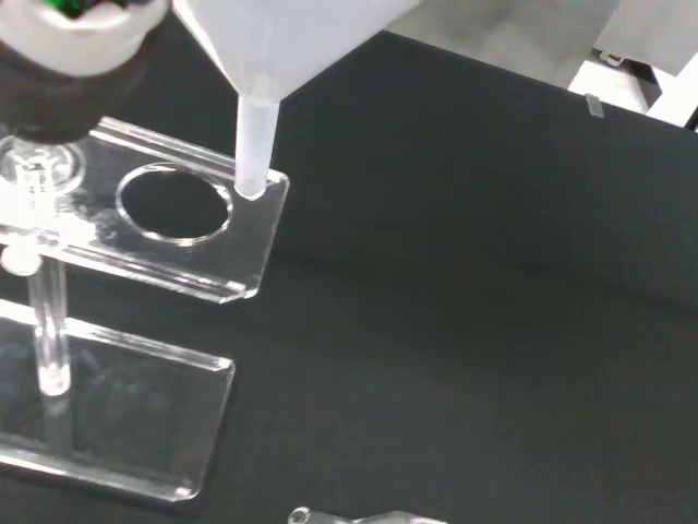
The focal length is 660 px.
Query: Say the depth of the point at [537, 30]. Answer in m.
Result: About 1.202 m
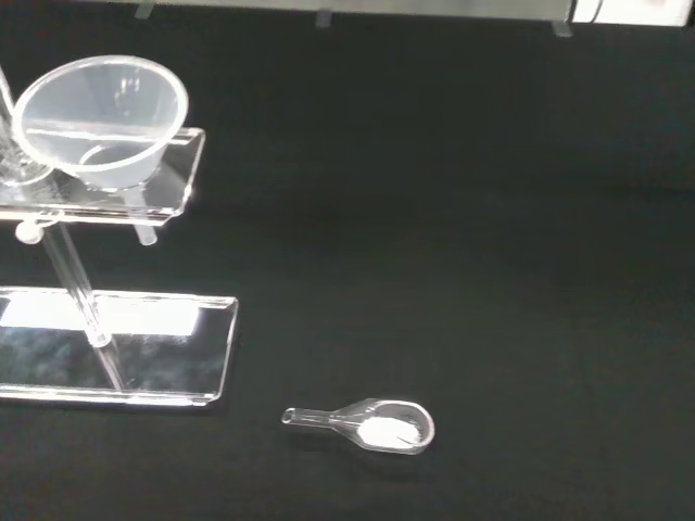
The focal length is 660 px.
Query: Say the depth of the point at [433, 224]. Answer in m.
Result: About 0.616 m
